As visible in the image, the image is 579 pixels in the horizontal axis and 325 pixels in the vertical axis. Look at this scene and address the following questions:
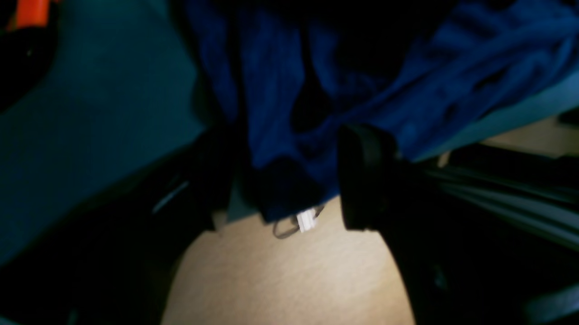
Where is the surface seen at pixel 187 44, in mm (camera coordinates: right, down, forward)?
(-48, -55, 111)

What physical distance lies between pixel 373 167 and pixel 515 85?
151 mm

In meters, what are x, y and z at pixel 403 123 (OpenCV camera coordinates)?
(0.064, -0.025, 0.144)

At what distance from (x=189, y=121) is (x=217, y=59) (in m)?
0.032

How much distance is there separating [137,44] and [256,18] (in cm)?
5.4

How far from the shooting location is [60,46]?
9.9cm

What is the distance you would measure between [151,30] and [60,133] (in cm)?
6.0

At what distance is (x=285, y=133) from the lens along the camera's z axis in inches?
5.12

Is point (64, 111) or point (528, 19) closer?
point (64, 111)

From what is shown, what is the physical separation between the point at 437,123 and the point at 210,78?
0.437 ft

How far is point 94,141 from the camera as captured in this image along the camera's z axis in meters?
0.109

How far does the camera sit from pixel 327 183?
0.443 feet

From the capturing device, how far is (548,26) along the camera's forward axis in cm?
15.6

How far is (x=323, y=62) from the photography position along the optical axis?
128 millimetres

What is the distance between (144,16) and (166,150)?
0.059 m

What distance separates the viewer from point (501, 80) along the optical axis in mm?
154

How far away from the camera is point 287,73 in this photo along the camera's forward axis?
12.4 cm

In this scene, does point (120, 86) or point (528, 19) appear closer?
point (120, 86)

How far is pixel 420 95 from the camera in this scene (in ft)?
0.471

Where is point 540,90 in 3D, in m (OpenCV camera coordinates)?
(0.176, -0.054, 0.173)
